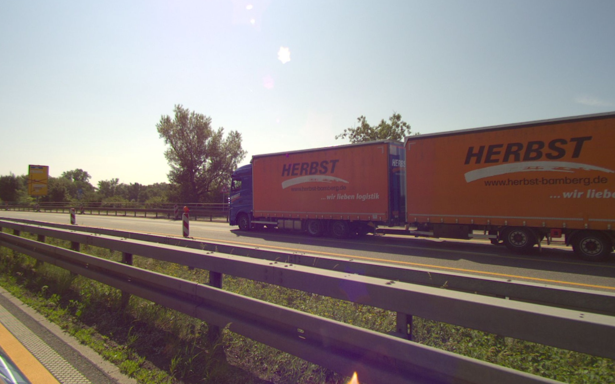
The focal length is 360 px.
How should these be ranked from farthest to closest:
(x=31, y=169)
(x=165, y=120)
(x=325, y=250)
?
1. (x=31, y=169)
2. (x=165, y=120)
3. (x=325, y=250)

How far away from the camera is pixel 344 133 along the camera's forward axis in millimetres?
28294

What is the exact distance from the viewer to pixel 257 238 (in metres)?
17.3

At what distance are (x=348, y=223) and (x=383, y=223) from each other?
59.3 inches

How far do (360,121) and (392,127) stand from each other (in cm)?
267

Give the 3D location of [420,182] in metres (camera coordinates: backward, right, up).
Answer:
(-13.63, 4.19, 0.33)

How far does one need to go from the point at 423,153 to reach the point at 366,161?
2.25m

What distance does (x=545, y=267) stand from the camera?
10204 millimetres

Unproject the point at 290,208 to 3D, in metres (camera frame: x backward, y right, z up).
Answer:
(-17.50, -0.82, -0.77)

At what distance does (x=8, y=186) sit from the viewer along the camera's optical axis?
69648mm

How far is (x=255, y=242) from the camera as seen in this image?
15922mm

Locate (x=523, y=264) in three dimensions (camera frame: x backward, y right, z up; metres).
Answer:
(-10.66, 6.18, -2.04)

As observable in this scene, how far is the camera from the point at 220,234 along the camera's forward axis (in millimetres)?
19128

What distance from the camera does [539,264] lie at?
10.5m

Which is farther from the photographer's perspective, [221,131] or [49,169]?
[49,169]

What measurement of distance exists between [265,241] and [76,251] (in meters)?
7.78

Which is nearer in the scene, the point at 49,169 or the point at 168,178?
the point at 168,178

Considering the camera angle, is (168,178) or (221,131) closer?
(168,178)

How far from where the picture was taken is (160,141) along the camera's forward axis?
39.0 m

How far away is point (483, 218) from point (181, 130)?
33770mm

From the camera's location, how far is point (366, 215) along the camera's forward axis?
1495 cm

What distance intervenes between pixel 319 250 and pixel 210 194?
3071cm

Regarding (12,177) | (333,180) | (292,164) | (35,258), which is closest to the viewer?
(35,258)
